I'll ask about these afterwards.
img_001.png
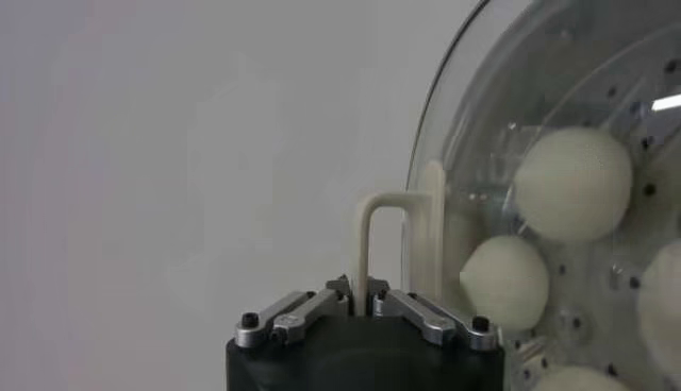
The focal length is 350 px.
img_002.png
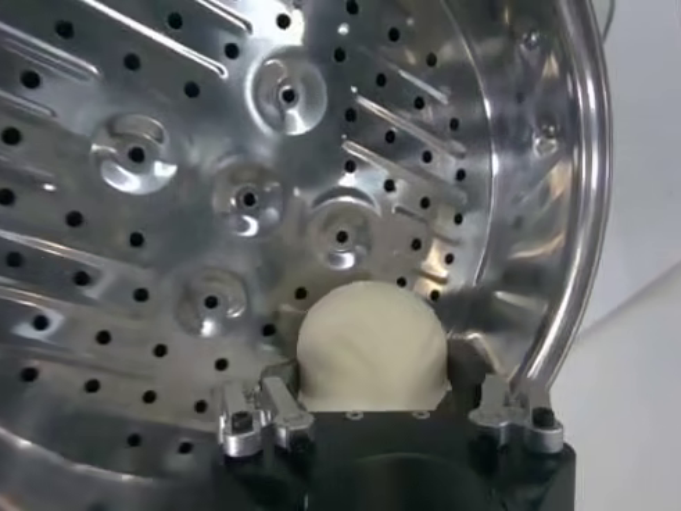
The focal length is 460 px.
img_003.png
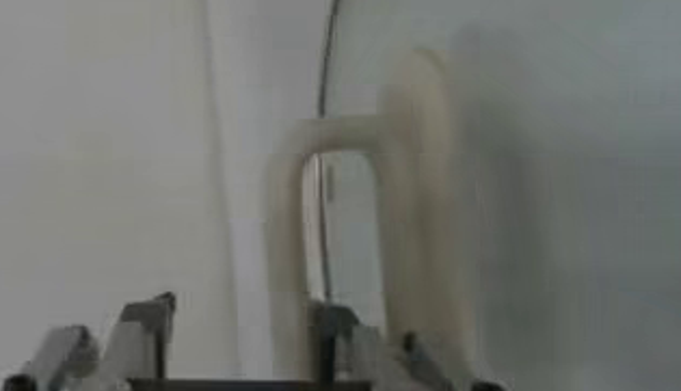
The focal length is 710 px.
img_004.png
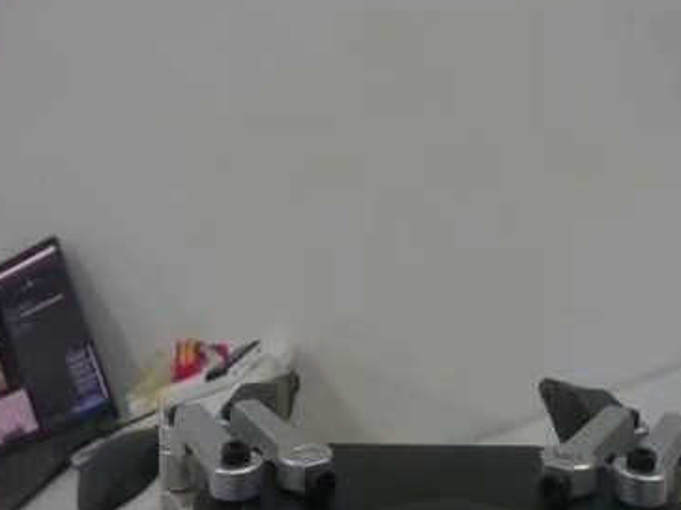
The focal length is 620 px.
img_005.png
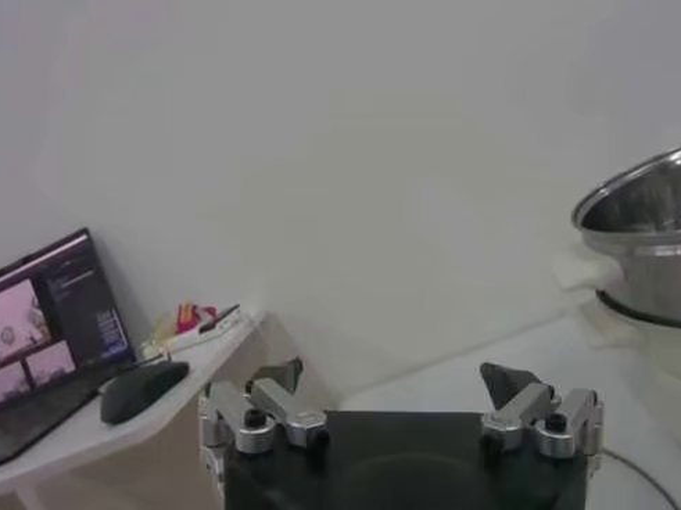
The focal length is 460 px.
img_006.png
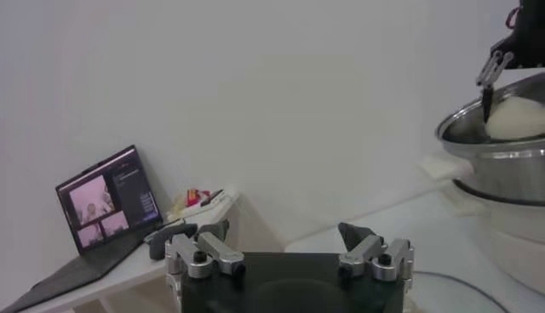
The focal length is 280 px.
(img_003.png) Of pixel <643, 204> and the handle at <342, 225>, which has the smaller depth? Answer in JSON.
{"value": "pixel <643, 204>"}
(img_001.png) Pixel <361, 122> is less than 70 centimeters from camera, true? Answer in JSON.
{"value": true}
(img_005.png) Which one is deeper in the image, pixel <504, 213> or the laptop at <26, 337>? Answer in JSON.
{"value": "laptop at <26, 337>"}
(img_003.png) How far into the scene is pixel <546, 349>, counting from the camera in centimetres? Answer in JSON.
{"value_cm": 21.9}
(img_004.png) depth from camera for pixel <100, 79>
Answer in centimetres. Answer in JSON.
{"value_cm": 77.6}
